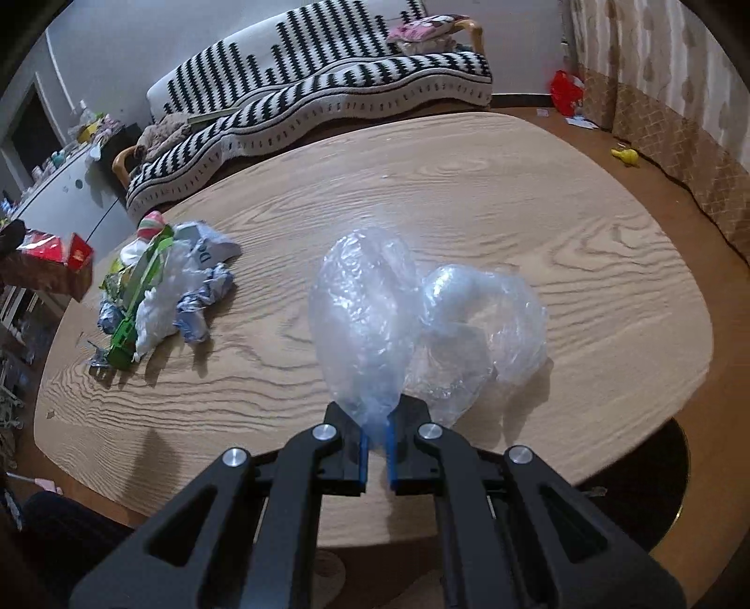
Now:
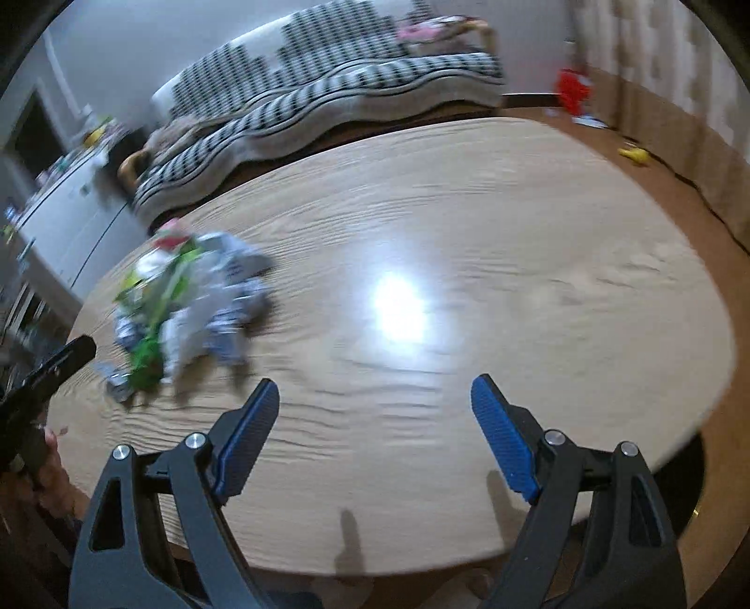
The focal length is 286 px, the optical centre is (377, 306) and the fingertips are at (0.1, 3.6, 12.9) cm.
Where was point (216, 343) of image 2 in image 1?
[180, 321]
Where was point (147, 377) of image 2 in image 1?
[124, 357]
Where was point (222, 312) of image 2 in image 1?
[187, 294]
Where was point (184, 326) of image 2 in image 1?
[152, 307]
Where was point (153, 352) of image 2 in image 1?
[129, 332]
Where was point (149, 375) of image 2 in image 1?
[126, 355]
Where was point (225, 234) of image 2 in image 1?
[198, 224]
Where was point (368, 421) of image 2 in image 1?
[309, 394]
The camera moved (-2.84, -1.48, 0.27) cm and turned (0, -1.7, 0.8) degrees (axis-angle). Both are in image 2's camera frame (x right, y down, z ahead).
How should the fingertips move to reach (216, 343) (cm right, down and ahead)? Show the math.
In image 1: (180, 321)
Lens distortion: too large to triangulate
Depth by eye ≈ 20.4 cm
Right of the camera ≈ -13.0 cm
Down from the camera ≈ 3.0 cm
From the fingertips = (right, down, depth) - fingertips = (-13.0, 3.0, 20.4) - (0.1, 3.6, 12.9) = (-13.1, -0.6, 7.5) cm
Between the fingers? no
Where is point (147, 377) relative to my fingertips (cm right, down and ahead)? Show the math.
In image 1: (124, 357)
Lens distortion: too large to triangulate
Depth by eye ≈ 21.7 cm
Right of the camera ≈ -23.7 cm
Down from the camera ≈ 7.3 cm
From the fingertips = (right, down, depth) - fingertips = (-23.7, 7.3, 21.7) - (0.1, 3.6, 12.9) = (-23.8, 3.7, 8.8) cm
Between the fingers? no
